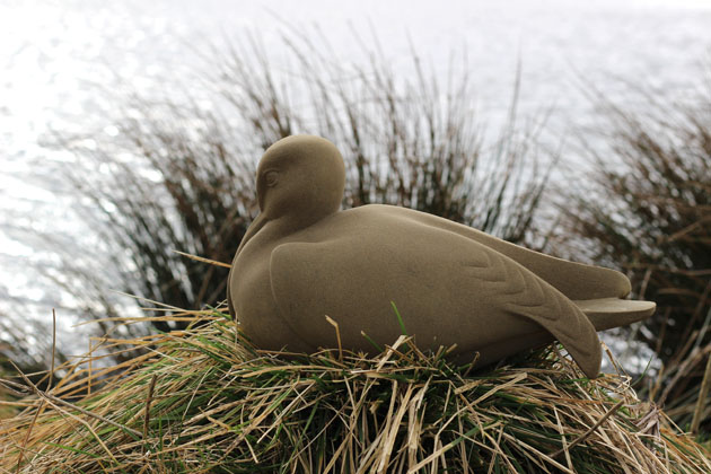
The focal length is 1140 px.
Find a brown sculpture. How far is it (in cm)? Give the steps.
Location: (406, 274)
Edge pixels: (244, 237), (647, 315)
Apparent size = √((647 - 244)² + (315 - 237)²) = 410 px
Real size ≈ 37.0 cm
Depth = focal length × real size / apparent size = 1140 × 37.0 / 410 = 102.9 cm
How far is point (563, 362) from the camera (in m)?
1.106
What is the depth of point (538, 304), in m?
1.013
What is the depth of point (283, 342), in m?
1.051
